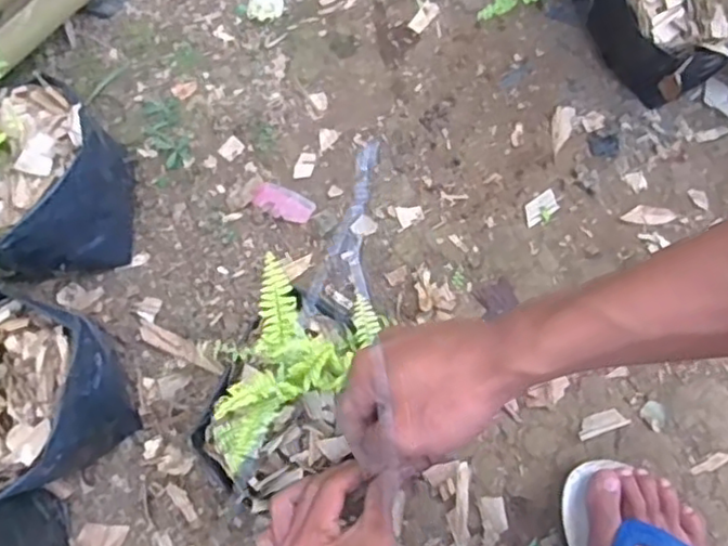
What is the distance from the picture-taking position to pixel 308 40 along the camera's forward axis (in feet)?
2.574

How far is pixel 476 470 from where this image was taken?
24.83 inches

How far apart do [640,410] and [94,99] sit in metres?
0.647

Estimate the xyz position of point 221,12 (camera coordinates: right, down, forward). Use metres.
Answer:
(-0.161, -0.300, 0.803)

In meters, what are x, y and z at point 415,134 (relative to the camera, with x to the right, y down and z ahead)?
(0.057, -0.148, 0.734)

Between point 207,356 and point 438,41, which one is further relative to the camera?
point 438,41

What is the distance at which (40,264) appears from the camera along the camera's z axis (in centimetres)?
64.6

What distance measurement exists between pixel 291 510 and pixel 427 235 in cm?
30.8

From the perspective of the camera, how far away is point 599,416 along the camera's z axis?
63.2 cm

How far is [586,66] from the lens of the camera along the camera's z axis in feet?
2.469

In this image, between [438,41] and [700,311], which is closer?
[700,311]

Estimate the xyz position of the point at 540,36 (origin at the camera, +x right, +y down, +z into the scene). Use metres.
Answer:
(0.203, -0.272, 0.770)

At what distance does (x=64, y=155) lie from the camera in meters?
0.634

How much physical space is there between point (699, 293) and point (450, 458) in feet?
1.213

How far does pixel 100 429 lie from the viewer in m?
0.597

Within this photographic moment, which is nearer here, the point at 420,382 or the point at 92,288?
the point at 420,382

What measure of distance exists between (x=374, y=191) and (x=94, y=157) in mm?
264

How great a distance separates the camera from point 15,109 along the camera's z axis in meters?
0.643

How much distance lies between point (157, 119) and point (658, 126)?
21.29 inches

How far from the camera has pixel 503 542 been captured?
0.616m

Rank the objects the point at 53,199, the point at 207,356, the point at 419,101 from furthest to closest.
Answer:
the point at 419,101, the point at 207,356, the point at 53,199

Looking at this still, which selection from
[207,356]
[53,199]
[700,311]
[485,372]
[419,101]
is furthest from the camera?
[419,101]

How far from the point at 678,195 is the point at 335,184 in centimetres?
35.9
